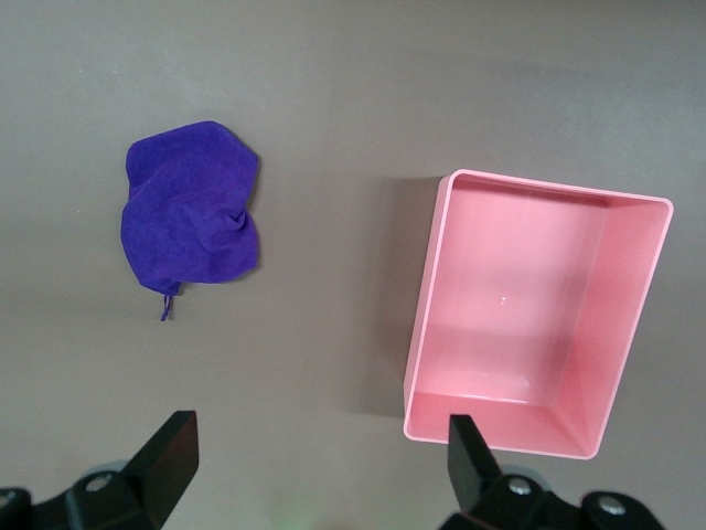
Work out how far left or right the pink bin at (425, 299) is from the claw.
Right by 9.4 centimeters
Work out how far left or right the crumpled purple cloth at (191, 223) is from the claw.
Left by 18.6 centimeters
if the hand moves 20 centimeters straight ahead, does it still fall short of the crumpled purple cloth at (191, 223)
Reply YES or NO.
YES
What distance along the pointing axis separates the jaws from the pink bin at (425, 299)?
32.9 centimeters
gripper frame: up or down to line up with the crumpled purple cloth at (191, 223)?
Up
